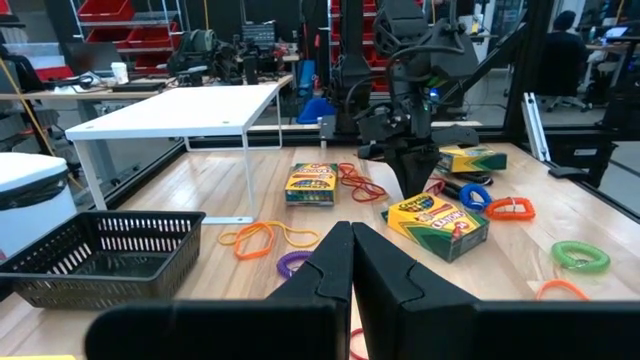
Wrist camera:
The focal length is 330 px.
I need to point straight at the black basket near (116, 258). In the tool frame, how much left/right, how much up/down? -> Aligning the claw with the black basket near (116, 258) in gripper coordinates takes 254 millimeters to the left and 158 millimeters down.
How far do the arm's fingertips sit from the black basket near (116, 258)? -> The Euclidean distance from the gripper fingertips to the black basket near (116, 258) is 377 millimeters.
